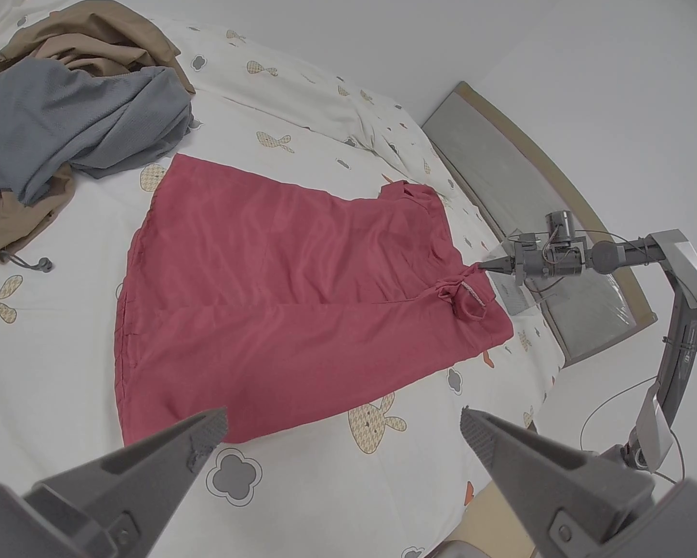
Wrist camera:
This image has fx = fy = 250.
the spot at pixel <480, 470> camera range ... 30.3 centimetres
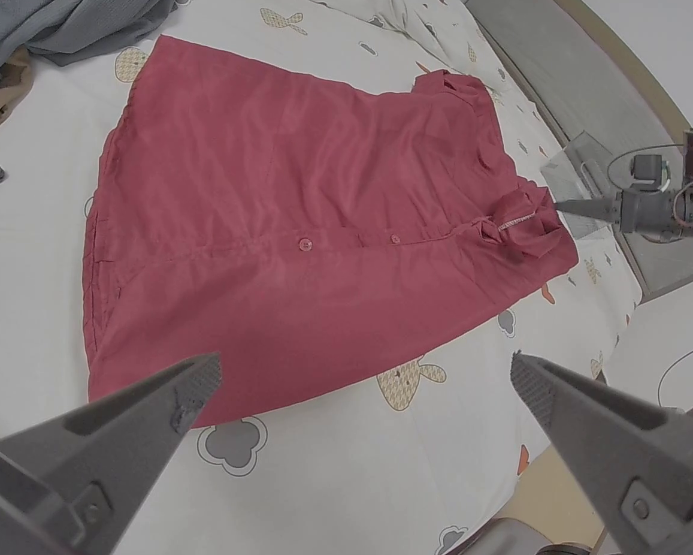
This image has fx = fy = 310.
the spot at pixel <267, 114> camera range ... 29.1 centimetres
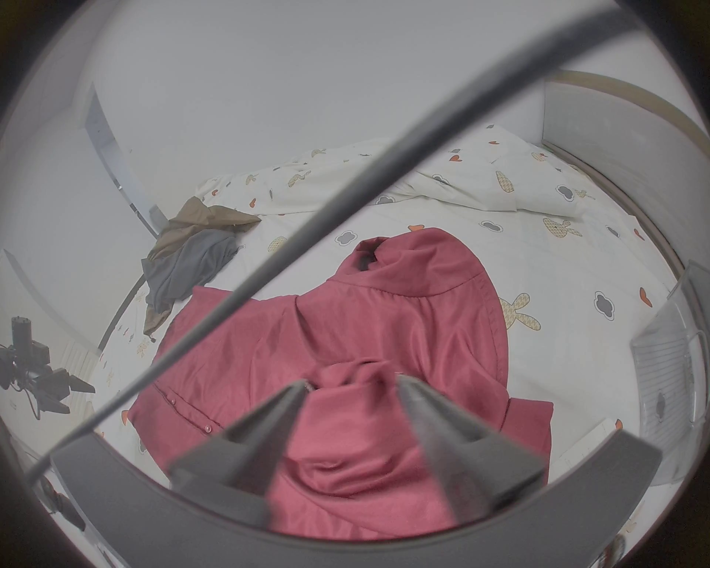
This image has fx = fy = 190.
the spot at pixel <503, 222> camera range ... 29.8 centimetres
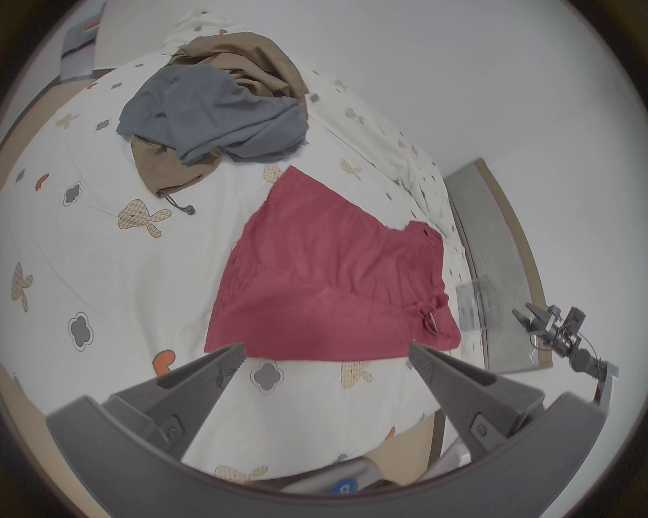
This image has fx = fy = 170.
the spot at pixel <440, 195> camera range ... 82.1 centimetres
